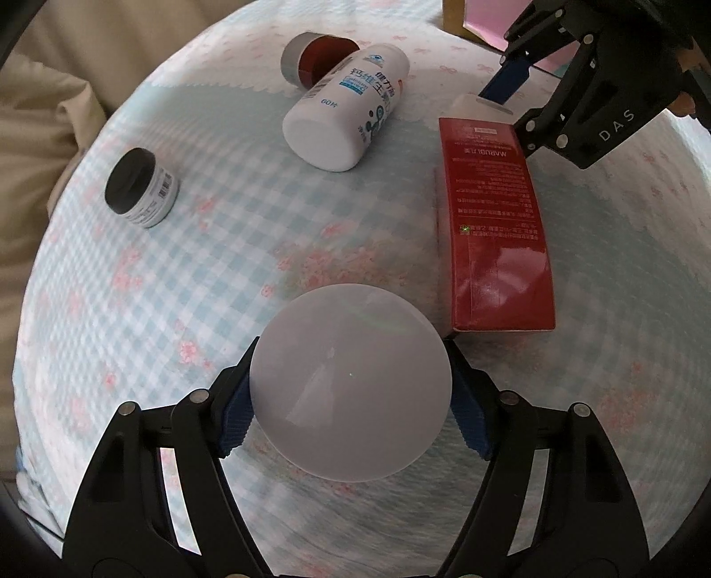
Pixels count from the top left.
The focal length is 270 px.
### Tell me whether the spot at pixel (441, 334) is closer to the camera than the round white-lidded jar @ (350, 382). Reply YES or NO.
NO

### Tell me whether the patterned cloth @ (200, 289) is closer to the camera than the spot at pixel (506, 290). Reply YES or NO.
NO

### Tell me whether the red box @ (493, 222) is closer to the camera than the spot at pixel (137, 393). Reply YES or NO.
YES

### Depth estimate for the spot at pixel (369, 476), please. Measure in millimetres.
About 71mm.

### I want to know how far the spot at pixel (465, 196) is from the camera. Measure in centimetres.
The depth is 9.6cm.

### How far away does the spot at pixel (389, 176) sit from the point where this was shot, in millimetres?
Close to 142mm.

